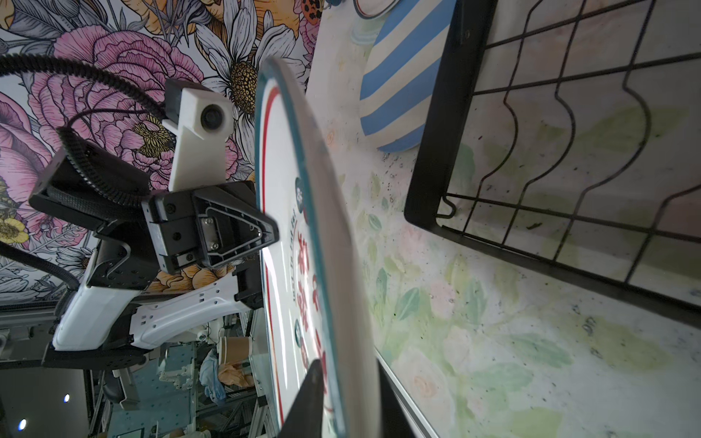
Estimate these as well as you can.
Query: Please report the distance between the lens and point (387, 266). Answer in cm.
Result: 35.1 centimeters, roughly.
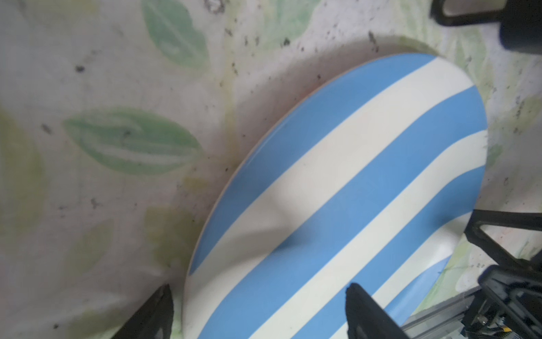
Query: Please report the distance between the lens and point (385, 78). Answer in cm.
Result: 9.6 centimeters, roughly.
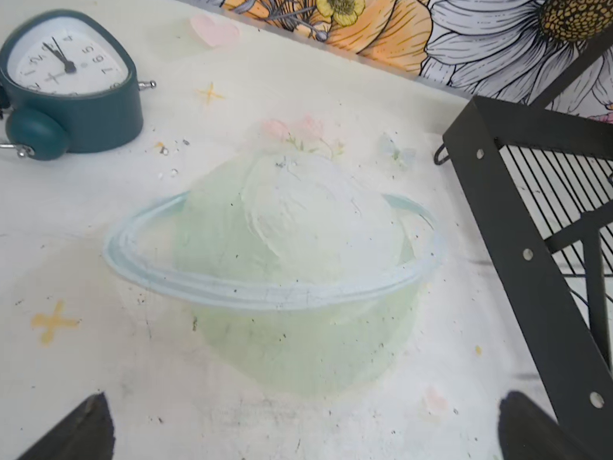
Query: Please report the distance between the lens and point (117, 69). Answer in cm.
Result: 26.3 centimeters, roughly.
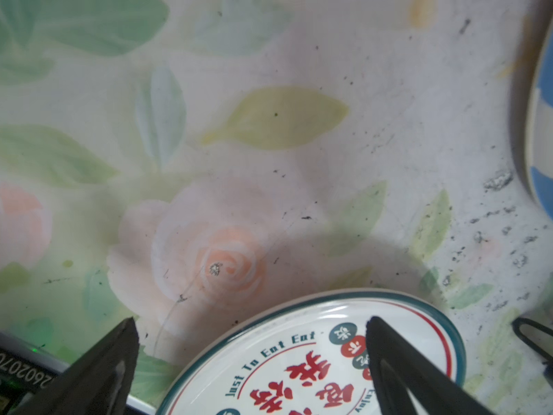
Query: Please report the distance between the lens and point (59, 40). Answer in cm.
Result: 7.2 centimeters, roughly.
